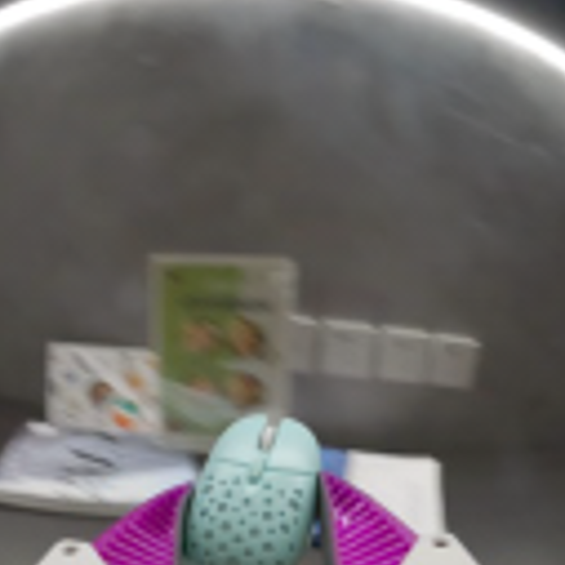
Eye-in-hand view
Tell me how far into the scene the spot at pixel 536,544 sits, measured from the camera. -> 36.5 cm
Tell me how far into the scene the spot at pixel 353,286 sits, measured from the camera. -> 65.1 cm
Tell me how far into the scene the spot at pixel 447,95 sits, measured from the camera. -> 63.3 cm
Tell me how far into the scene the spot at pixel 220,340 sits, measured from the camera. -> 57.6 cm
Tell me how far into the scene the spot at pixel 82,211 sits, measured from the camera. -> 64.6 cm
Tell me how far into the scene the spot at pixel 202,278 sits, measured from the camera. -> 57.0 cm
